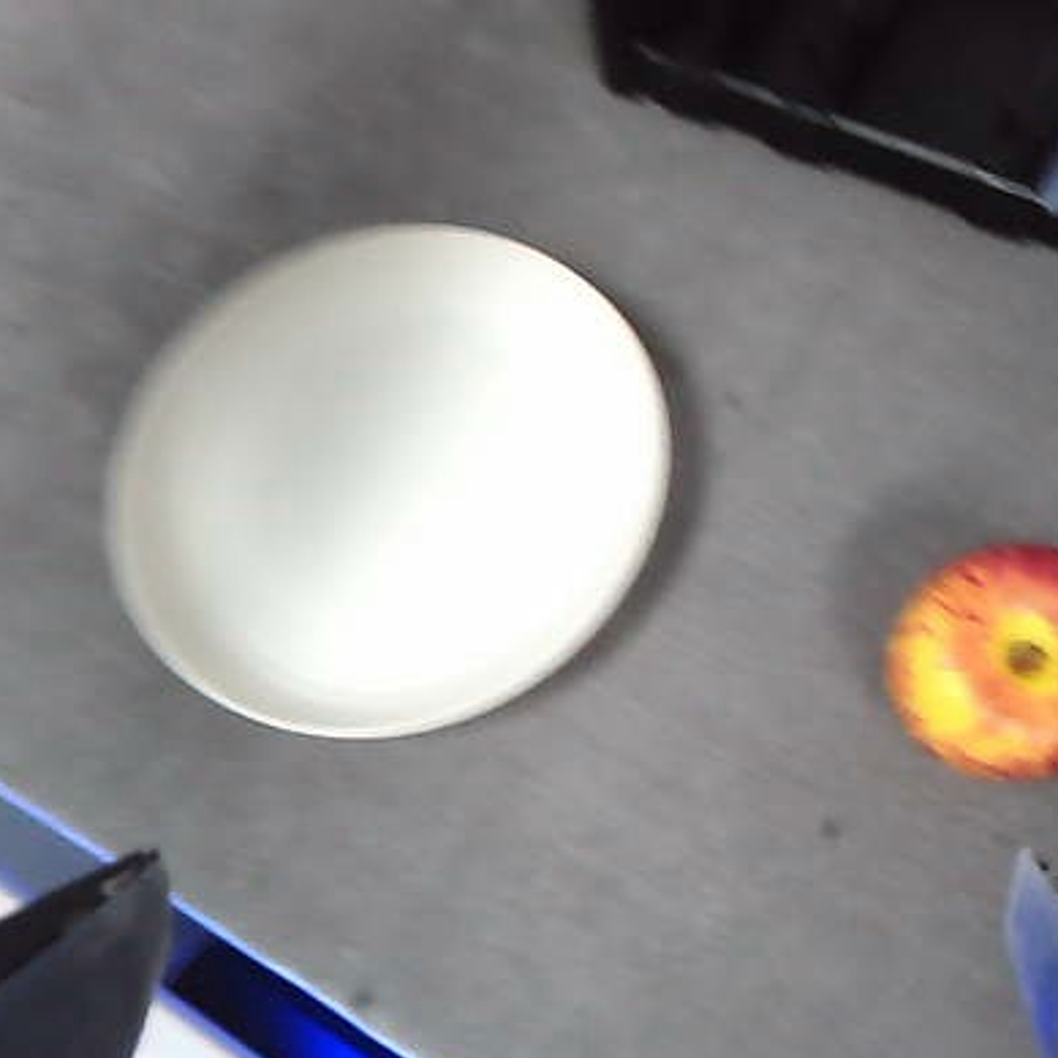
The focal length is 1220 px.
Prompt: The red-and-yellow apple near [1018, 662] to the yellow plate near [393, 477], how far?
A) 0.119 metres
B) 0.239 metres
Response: B

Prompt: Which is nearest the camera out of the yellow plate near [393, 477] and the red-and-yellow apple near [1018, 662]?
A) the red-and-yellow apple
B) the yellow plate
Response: A

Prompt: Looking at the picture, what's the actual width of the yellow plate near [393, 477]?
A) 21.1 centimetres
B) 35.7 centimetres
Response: A

